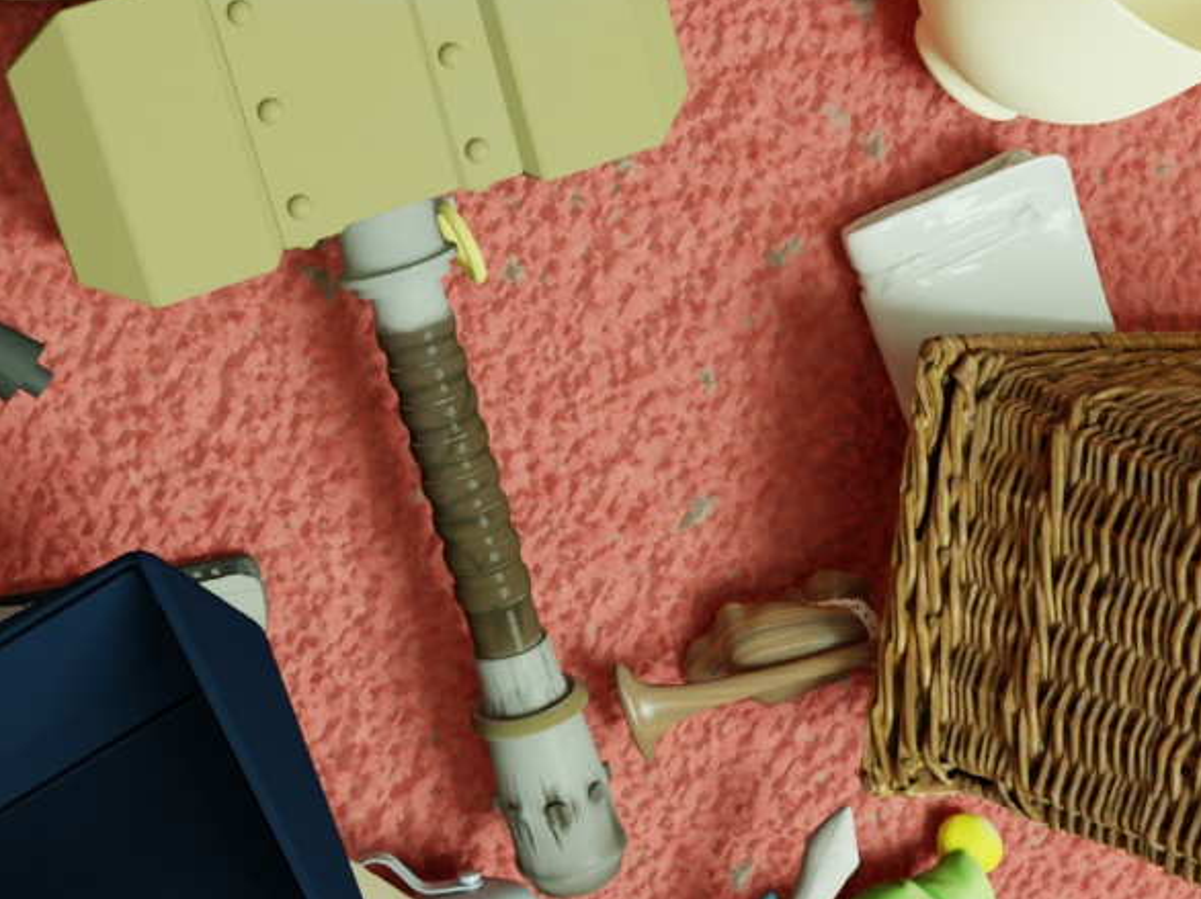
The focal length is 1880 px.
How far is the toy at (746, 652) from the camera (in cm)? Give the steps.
Opposite edges: (622, 709), (872, 607)
Physical size ≈ 9.7 cm
Size in pixels = √((872 - 622)² + (709 - 607)²) = 270 px
Distance from the camera = focal length × physical size / size in pixels = 1880 × 9.7 / 270 = 67.5 cm
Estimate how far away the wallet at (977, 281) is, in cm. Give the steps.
Opposite edges: (866, 316), (1087, 229)
Physical size ≈ 8.6 cm
Size in pixels = √((1087 - 866)² + (316 - 229)²) = 238 px
Distance from the camera = focal length × physical size / size in pixels = 1880 × 8.6 / 238 = 67.9 cm
